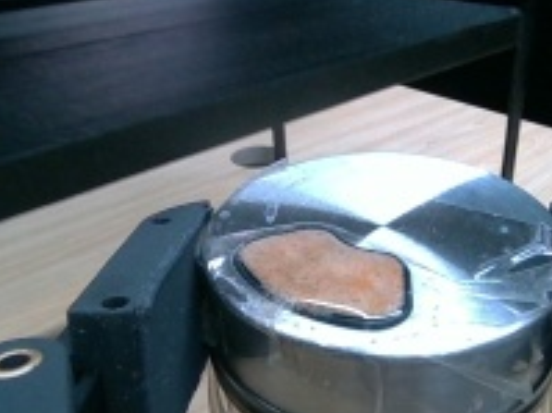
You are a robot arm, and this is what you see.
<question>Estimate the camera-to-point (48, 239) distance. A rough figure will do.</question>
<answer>32 centimeters.</answer>
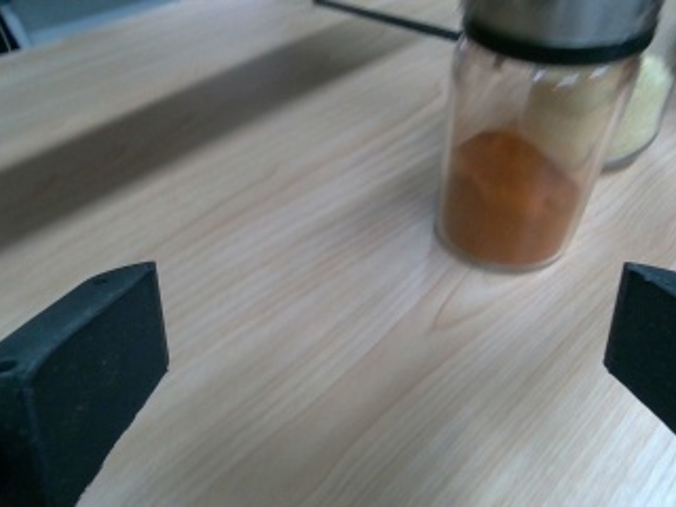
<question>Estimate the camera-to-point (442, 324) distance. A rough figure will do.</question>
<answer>16 centimeters.</answer>
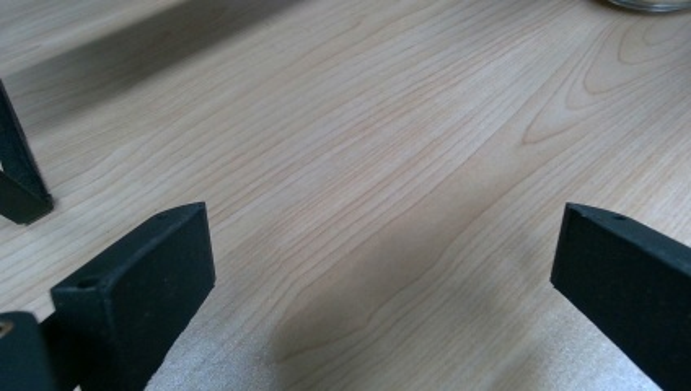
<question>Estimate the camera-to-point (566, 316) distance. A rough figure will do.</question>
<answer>10 centimeters.</answer>
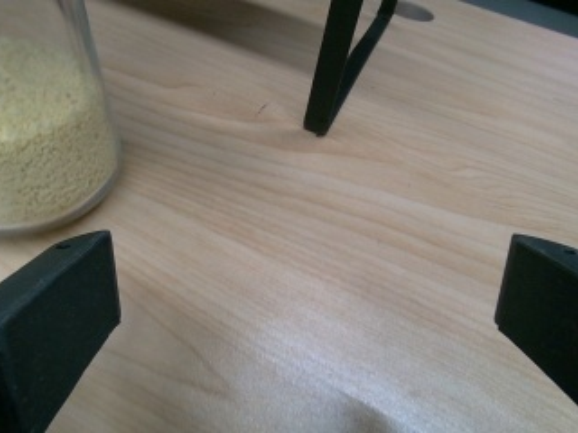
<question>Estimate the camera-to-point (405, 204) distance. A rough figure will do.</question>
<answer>13 centimeters.</answer>
